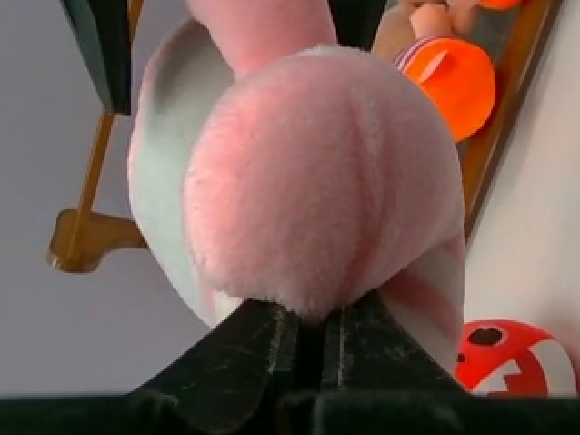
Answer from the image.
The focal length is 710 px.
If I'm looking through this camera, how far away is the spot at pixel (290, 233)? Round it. 4 in or so.
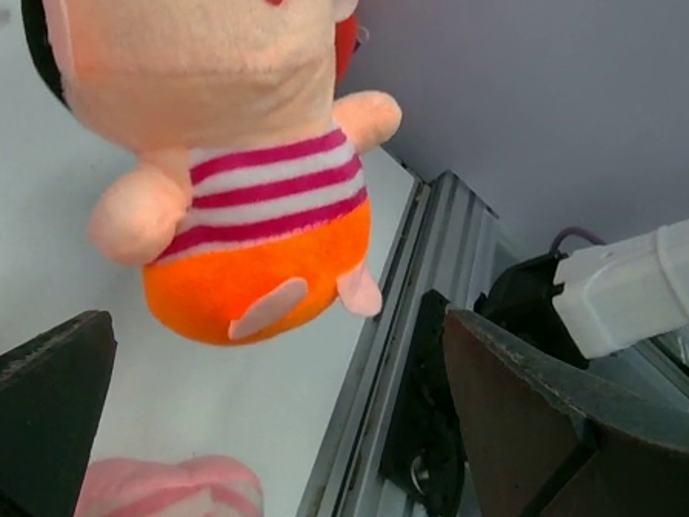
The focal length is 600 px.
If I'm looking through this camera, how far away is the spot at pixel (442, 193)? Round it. 28 in or so.
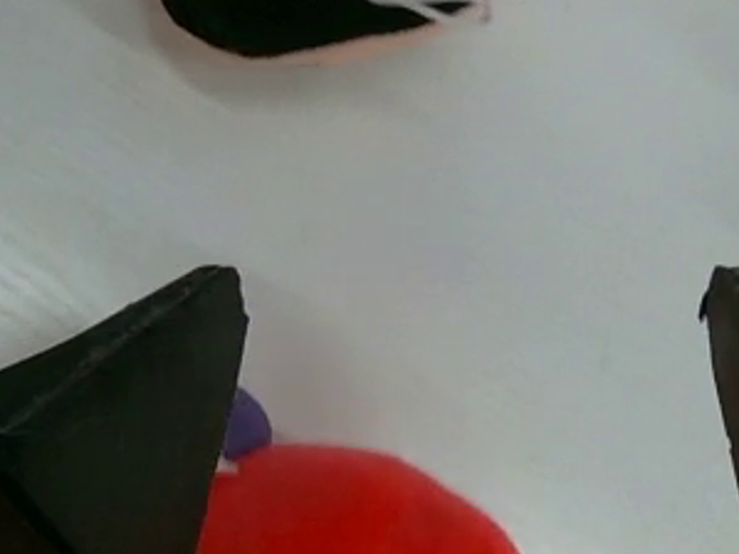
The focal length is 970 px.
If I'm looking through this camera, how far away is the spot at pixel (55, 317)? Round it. 11 in or so.
